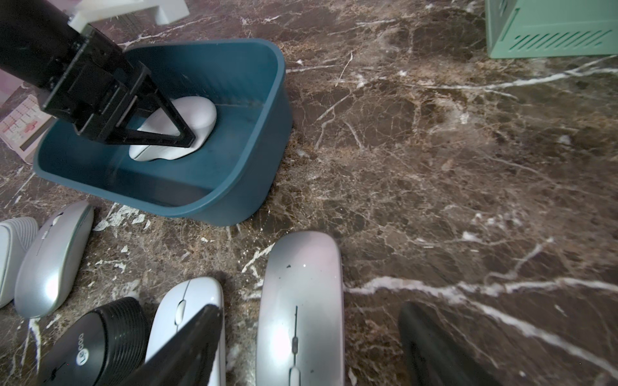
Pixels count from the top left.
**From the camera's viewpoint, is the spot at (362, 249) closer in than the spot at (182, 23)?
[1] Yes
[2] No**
1

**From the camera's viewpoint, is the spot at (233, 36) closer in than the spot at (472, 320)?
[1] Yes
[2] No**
2

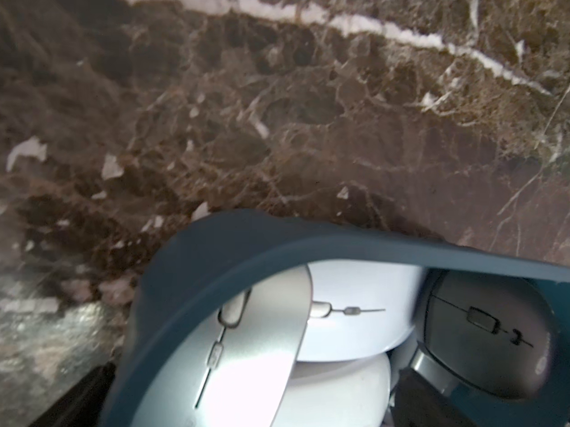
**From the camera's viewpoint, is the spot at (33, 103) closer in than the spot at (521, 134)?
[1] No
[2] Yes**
2

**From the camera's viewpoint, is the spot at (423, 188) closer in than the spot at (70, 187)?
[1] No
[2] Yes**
1

